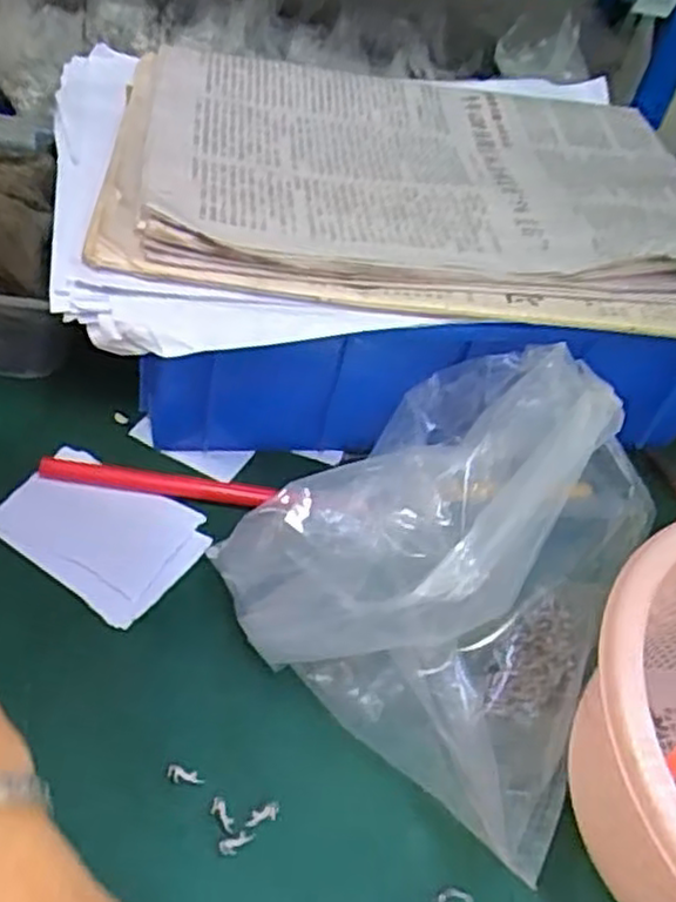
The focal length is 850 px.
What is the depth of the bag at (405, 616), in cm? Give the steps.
Endpoints: (213, 546), (553, 836)
True span ≈ 16.8 cm
Span in pixels = sqrt((553 - 213)^2 + (836 - 546)^2) = 447 px
Distance = focal length * true span / span in pixels = 850 * 16.8 / 447 = 31.9 cm
